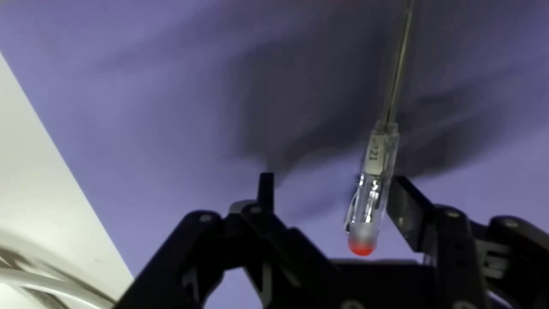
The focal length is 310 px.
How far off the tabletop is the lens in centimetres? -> 16.0
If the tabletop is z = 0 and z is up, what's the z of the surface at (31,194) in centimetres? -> 0.0
